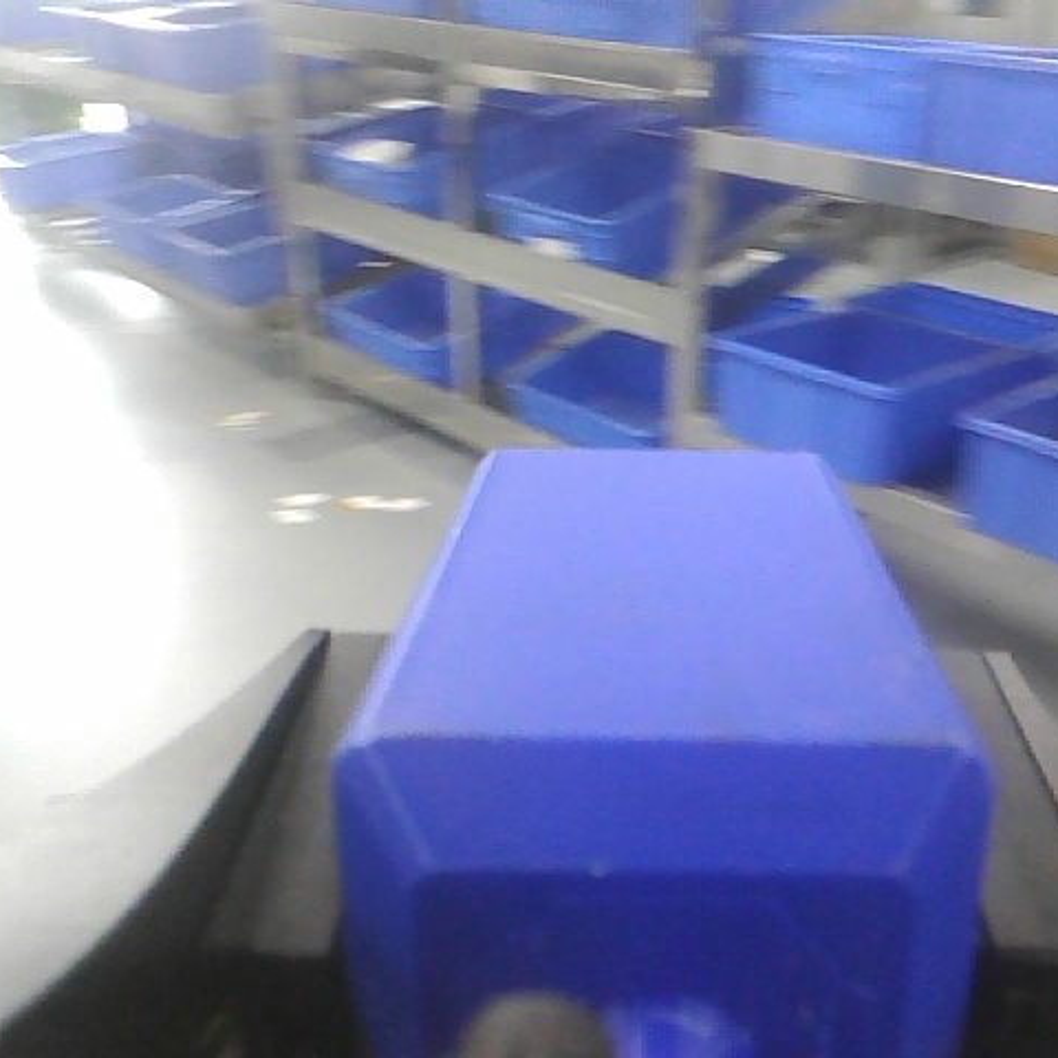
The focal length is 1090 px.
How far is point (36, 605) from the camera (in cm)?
220.1
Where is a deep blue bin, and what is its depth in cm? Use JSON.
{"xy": [684, 776], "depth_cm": 7.3}
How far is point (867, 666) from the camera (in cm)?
8.2
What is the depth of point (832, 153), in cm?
157.7
